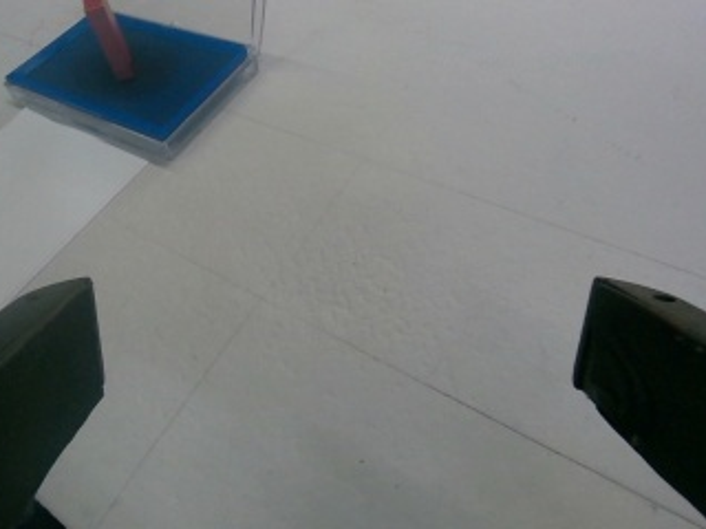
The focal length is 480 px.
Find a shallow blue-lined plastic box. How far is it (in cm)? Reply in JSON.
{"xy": [146, 113], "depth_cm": 26.0}
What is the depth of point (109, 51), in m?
0.264
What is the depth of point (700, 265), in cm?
19.2
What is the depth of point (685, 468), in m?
0.069
